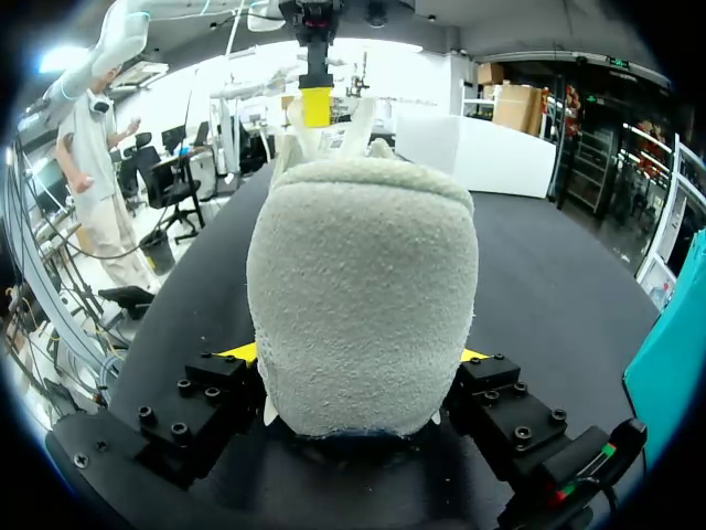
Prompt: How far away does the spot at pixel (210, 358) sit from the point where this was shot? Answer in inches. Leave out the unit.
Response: 2.8

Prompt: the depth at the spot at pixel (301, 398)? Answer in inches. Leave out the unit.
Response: 2.4

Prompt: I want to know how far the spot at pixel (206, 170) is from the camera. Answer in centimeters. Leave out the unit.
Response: 197.2

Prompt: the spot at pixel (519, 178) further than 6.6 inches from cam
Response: yep

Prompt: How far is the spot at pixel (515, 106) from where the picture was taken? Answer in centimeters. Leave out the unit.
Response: 208.6

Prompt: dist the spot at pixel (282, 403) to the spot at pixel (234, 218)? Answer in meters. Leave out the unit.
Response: 0.293

